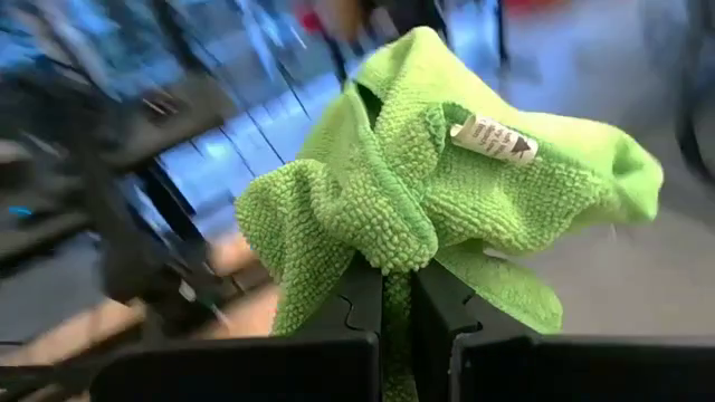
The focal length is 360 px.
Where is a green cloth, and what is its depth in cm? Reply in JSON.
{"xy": [385, 193], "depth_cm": 9.1}
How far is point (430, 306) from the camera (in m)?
0.070
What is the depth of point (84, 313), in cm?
63.5
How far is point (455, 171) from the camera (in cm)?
10.6
